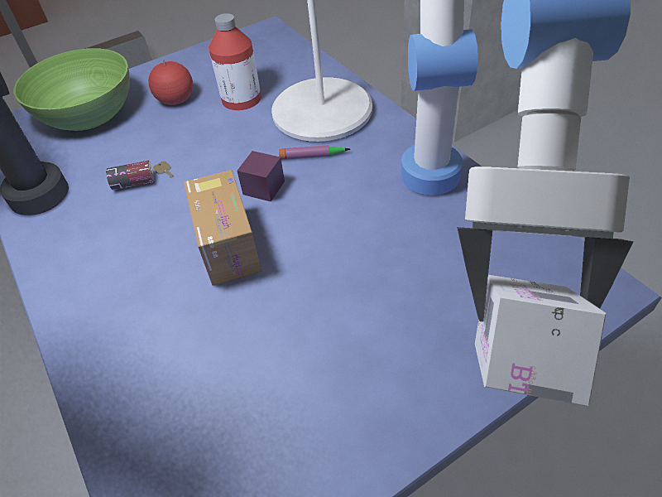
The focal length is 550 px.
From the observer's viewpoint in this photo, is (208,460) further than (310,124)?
No

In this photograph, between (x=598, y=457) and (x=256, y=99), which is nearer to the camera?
(x=256, y=99)

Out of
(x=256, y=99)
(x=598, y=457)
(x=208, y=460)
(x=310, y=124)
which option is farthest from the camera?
(x=598, y=457)

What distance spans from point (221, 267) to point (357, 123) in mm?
343

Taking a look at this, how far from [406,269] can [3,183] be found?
1.936 feet

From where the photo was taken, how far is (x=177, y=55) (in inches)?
42.40

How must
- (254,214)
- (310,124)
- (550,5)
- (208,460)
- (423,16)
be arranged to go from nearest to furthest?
(550,5)
(208,460)
(423,16)
(254,214)
(310,124)

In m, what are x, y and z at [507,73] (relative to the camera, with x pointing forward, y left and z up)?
(2.102, -0.674, 0.668)

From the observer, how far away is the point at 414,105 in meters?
2.300

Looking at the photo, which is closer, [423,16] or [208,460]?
[208,460]

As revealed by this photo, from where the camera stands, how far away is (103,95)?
2.823 feet

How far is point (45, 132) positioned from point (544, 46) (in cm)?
83.6

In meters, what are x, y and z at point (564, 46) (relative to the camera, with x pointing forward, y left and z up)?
(0.393, -0.167, 0.144)

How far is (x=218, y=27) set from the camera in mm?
856

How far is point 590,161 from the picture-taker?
2.060m

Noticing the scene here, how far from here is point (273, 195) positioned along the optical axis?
78.9 centimetres

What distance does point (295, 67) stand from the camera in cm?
102.1

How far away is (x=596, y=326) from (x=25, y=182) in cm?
74.4

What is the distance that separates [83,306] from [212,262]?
17.5 cm

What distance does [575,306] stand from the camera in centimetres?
38.1

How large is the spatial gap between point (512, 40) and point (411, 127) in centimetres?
45.7

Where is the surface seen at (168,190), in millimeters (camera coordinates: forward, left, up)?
(815, 241, 85)

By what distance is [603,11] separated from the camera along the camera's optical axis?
1.260 feet
